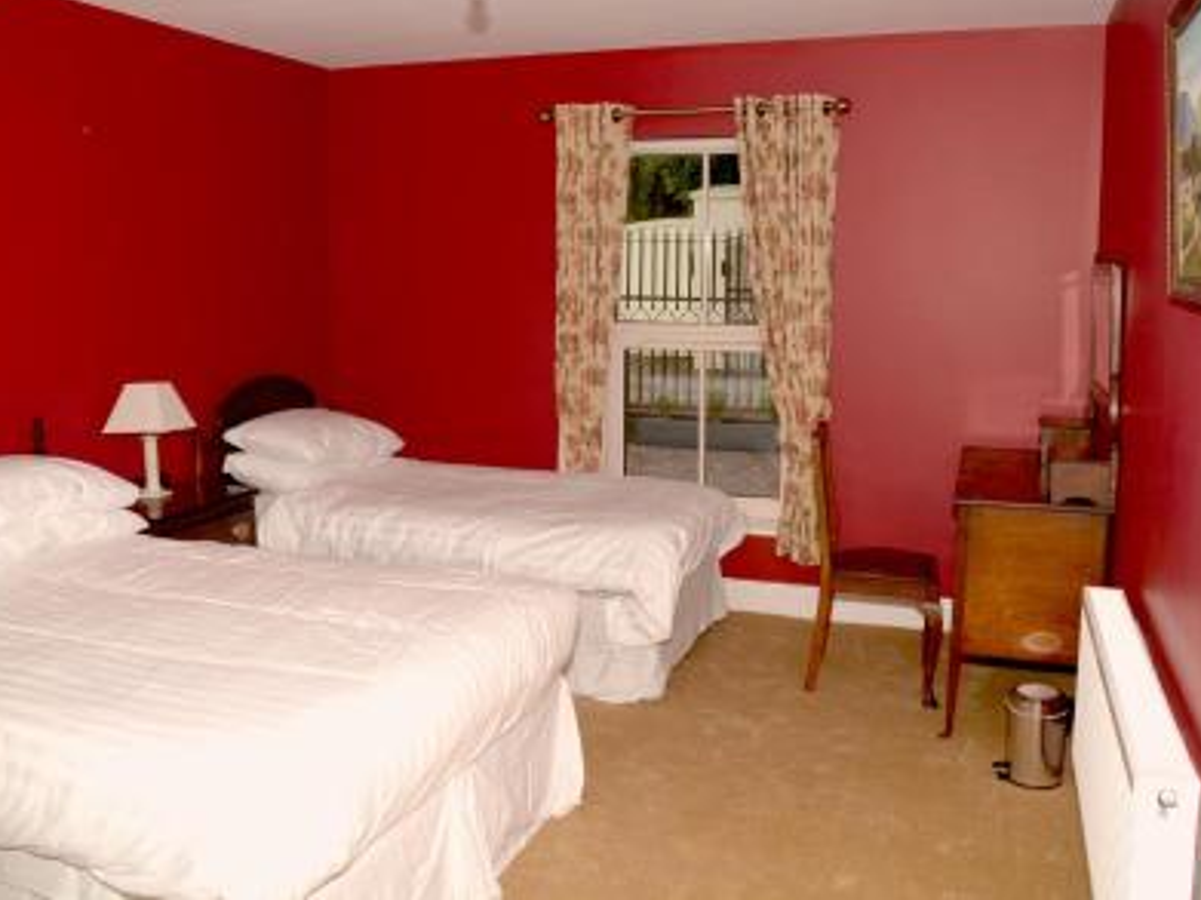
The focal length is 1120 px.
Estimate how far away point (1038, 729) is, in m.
3.412
